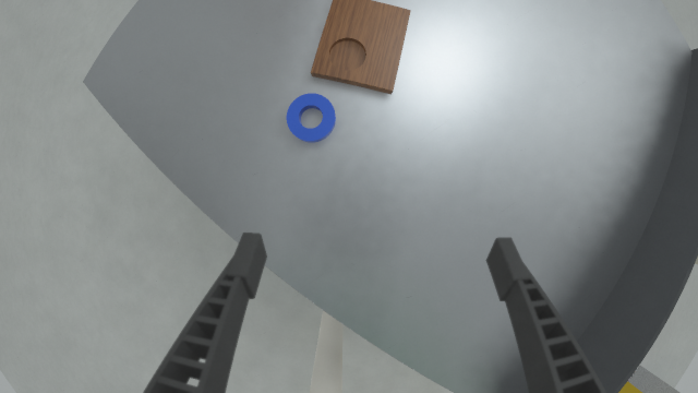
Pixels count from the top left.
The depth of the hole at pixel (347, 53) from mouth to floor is 0.01 meters.
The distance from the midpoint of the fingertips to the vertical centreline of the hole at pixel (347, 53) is 0.20 meters.
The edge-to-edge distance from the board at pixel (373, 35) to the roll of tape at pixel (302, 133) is 0.03 meters.
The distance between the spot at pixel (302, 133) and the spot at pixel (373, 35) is 0.17 meters.
